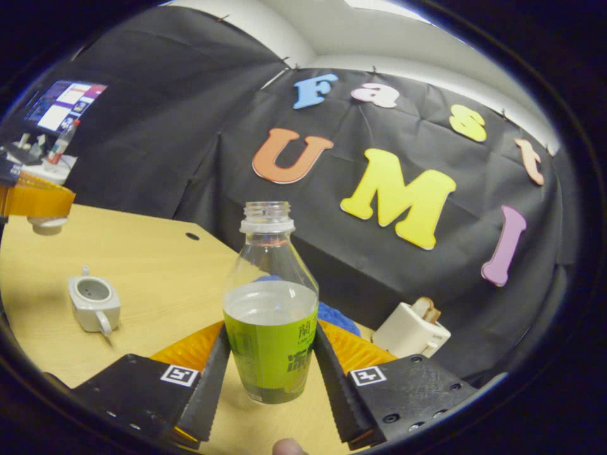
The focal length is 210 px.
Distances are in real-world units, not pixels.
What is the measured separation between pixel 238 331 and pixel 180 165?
112.6cm

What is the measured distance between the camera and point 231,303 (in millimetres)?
98

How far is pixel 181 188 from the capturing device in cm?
96.4

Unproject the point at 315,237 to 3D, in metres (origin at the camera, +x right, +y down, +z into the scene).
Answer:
(0.042, 0.042, 0.716)

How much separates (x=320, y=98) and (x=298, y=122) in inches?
10.36

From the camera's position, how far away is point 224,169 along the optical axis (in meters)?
0.924

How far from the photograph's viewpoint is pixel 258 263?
4.15 inches

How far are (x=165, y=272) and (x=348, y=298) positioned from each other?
0.575 meters

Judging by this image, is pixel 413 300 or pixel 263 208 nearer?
pixel 263 208

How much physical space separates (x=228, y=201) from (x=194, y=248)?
323 mm

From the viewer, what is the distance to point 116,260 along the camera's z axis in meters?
0.324

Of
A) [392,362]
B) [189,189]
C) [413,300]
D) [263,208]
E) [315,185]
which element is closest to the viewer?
[392,362]

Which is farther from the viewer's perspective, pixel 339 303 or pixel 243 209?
pixel 243 209

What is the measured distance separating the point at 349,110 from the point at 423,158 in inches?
18.21

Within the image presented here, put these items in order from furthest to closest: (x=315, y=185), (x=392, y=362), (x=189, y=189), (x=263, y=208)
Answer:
(x=189, y=189), (x=315, y=185), (x=263, y=208), (x=392, y=362)

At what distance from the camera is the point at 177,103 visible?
72.3 centimetres

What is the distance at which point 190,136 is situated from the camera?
87.8cm

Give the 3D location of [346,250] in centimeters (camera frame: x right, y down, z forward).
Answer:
(14.9, 8.8, 67.4)

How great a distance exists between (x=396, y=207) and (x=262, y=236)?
66.2 centimetres

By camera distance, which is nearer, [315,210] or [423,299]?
[423,299]

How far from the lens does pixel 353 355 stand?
0.270 feet

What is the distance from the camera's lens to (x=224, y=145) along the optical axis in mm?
973

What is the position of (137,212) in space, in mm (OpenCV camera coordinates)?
(-864, -98, 796)
